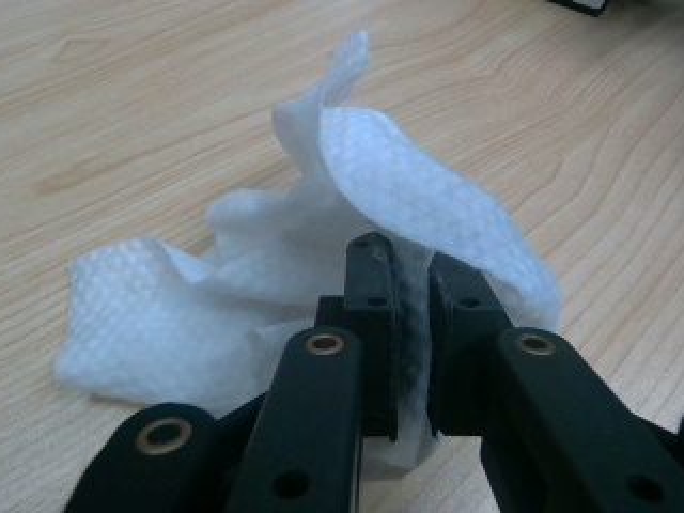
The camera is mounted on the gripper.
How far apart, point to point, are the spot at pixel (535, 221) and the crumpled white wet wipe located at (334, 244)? Approx. 8.2 centimeters
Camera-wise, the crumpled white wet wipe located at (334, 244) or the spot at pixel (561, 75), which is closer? The crumpled white wet wipe located at (334, 244)
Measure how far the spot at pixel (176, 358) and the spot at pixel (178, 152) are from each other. Approx. 8.1 centimeters
